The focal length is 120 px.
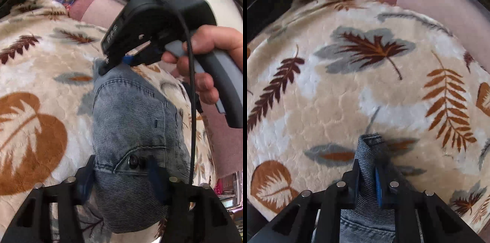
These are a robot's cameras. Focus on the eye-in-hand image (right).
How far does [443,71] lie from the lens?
173mm

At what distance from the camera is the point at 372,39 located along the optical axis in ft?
0.572

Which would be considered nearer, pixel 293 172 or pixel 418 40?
pixel 293 172

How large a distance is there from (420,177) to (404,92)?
13.2cm

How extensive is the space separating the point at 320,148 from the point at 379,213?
11.0 centimetres

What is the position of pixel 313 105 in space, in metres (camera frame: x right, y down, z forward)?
(-0.078, -0.025, 0.151)

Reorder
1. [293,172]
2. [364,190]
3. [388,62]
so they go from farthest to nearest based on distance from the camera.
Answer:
[388,62]
[293,172]
[364,190]

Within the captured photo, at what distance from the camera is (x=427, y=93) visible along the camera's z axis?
0.543 ft

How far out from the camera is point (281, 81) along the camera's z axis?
0.152 metres

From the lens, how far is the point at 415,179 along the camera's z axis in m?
0.147

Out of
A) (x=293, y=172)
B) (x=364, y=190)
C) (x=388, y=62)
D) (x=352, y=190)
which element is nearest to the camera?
(x=352, y=190)

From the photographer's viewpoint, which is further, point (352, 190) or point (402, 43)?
point (402, 43)

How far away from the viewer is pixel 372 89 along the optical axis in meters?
0.160

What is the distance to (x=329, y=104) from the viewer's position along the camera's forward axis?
153mm

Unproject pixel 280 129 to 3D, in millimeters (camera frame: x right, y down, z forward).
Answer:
(-139, 9, 142)

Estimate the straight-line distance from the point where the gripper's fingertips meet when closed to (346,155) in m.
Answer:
0.033

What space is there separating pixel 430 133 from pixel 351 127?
11.8cm

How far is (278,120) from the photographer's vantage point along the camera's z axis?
143mm

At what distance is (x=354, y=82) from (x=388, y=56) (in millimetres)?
76

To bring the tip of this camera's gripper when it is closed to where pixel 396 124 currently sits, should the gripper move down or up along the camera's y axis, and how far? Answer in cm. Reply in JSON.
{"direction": "up", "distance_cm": 4.3}

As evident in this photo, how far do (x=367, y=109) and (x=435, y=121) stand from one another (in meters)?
0.107

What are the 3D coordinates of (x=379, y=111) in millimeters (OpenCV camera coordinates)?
(15, -13, 157)

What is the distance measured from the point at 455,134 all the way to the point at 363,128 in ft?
0.519

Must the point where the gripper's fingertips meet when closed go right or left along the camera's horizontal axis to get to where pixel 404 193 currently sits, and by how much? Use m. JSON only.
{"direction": "right", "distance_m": 0.025}

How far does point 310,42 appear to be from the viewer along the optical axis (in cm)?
16.7

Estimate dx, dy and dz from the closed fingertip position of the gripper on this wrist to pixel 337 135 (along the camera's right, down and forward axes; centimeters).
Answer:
(-3.9, -2.9, 2.2)

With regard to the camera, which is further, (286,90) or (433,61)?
(433,61)
